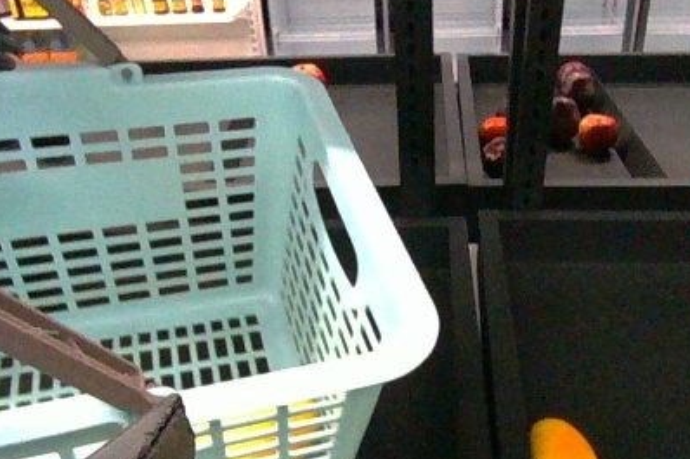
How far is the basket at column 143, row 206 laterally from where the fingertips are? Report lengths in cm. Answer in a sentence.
The lateral move that lines the hand up with the basket at column 143, row 206 is 19.7 cm to the left.

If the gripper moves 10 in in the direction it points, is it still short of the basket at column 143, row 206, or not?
yes

